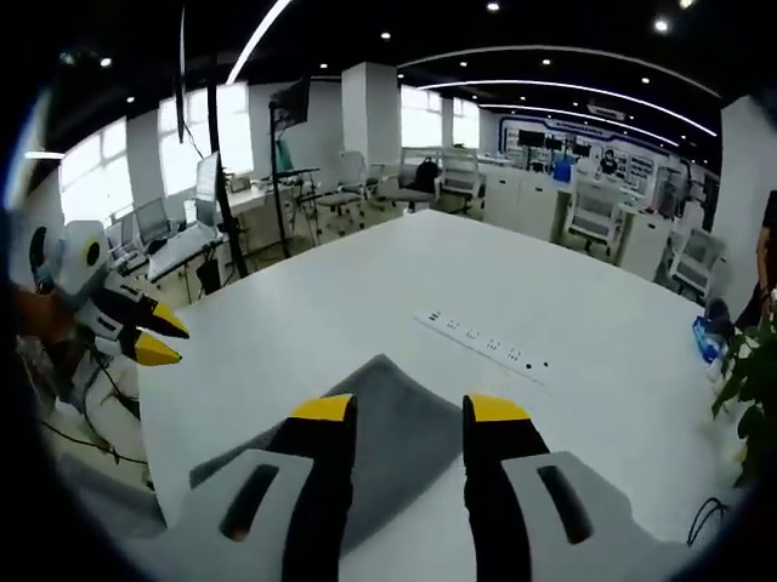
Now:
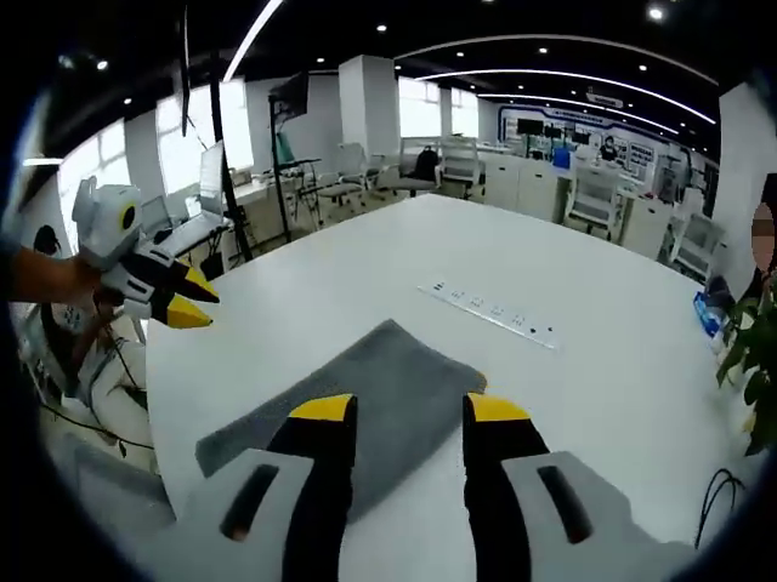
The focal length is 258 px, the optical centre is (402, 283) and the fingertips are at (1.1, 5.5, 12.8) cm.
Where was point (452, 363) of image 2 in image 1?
[445, 403]
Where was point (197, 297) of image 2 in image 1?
[167, 333]
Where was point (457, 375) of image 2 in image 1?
[450, 415]
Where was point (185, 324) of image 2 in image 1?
[155, 361]
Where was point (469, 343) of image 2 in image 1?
[463, 380]
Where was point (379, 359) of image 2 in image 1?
[371, 396]
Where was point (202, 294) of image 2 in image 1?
[171, 329]
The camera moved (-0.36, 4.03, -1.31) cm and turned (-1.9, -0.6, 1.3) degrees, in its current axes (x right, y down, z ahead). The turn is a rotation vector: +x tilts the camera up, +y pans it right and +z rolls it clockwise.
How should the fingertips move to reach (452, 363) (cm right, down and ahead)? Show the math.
In image 1: (445, 403)
Lens distortion: too large to triangulate
Depth by eye ≈ 33.6 cm
Right of the camera ≈ 6.8 cm
Down from the camera ≈ 11.0 cm
Offset = (right, down, depth) − fingertips = (6.8, 11.0, 33.6) − (1.1, 5.5, 12.8) = (5.7, 5.5, 20.8) cm
Would the fingertips close on that exact spot? no
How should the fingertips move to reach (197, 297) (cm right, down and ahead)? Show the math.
In image 1: (167, 333)
Lens distortion: too large to triangulate
Depth by eye ≈ 21.7 cm
Right of the camera ≈ -22.6 cm
Down from the camera ≈ 1.6 cm
Offset = (right, down, depth) − fingertips = (-22.6, 1.6, 21.7) − (1.1, 5.5, 12.8) = (-23.7, -3.9, 8.9) cm
Would the fingertips close on that exact spot? no
